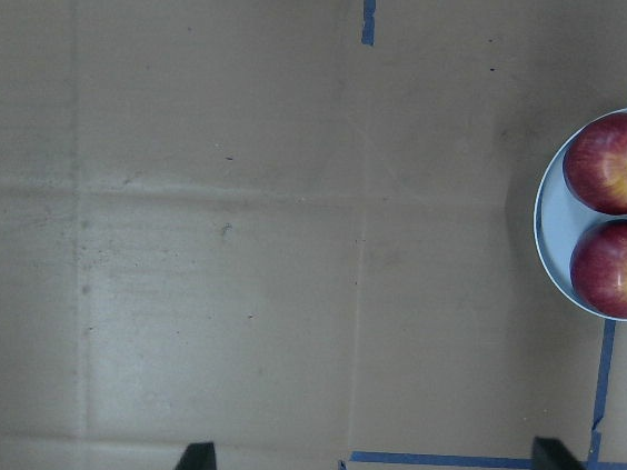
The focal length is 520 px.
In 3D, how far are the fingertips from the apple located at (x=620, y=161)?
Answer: 33.1 cm
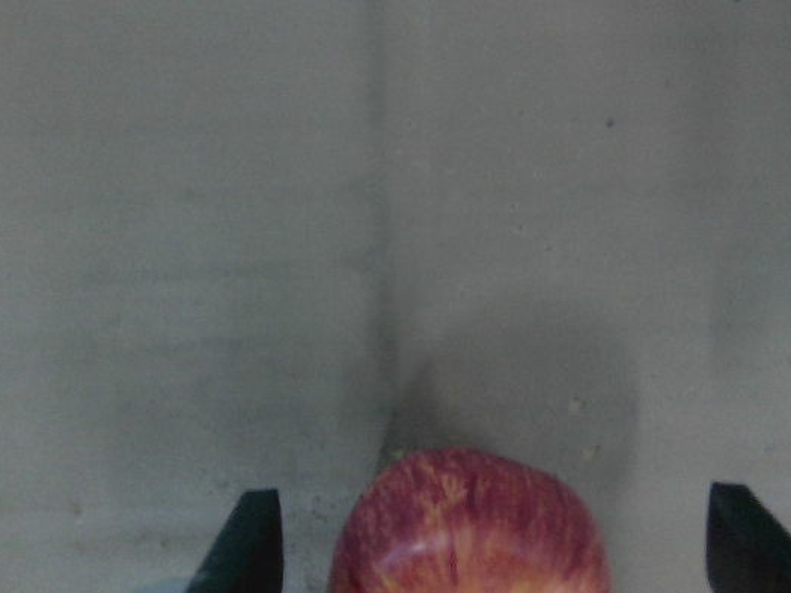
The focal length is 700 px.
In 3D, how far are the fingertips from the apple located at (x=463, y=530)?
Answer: 2.7 cm
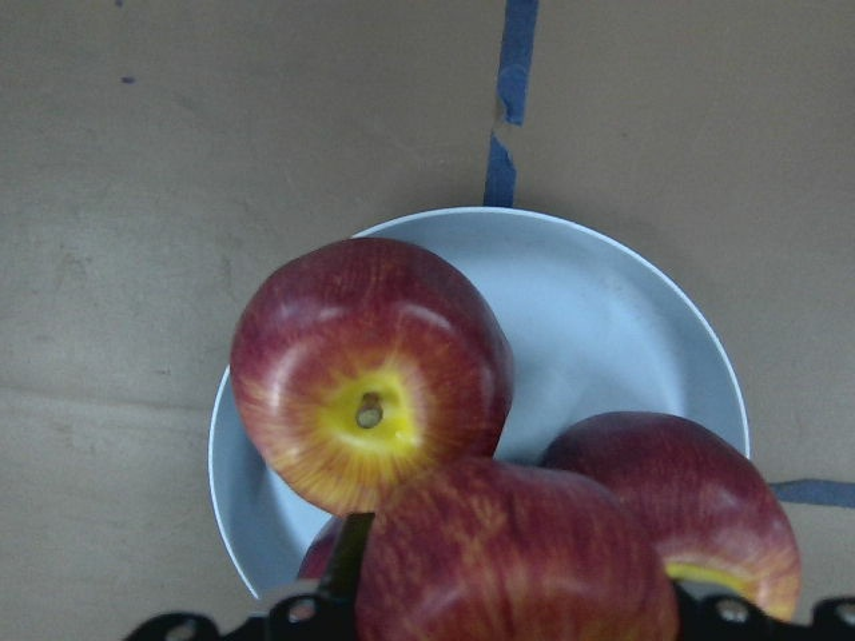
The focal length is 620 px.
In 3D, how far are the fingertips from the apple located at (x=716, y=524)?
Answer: 6.2 cm
